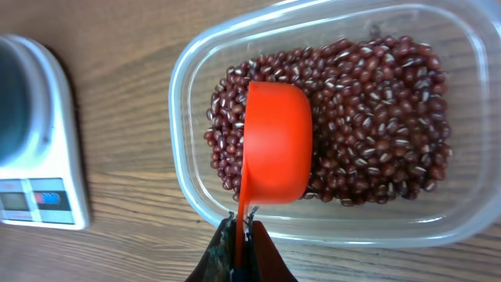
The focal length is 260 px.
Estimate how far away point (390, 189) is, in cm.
13.7
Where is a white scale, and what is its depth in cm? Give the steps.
Pixel: (42, 192)
Endpoints: (44, 48), (44, 226)
Size in the image = 226 - 48 = 178 px
Physical size: about 20.6 cm
Depth = focal length * physical size / size in the image = 260 * 20.6 / 178 = 30.1 cm
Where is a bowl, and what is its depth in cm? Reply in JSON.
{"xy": [434, 220], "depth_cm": 16.8}
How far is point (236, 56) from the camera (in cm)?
20.9
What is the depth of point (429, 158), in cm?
13.2
